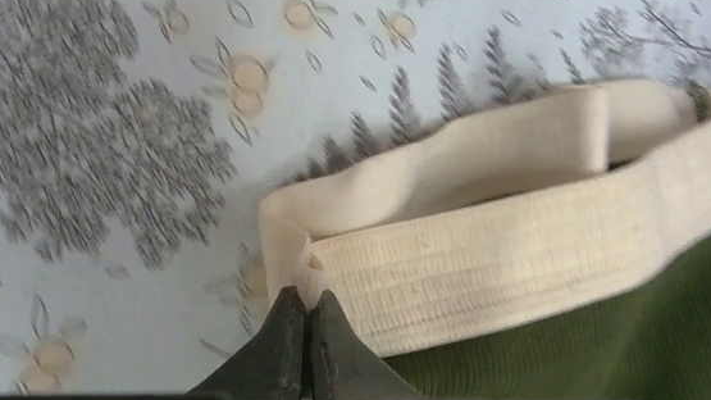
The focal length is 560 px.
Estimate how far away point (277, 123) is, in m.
0.17
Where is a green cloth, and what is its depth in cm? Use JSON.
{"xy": [679, 345], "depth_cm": 19.1}
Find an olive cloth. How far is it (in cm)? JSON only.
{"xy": [543, 277], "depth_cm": 15.7}
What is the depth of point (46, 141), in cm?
14.8
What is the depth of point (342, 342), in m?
0.10
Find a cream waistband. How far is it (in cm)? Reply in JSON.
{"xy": [449, 267], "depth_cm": 15.1}
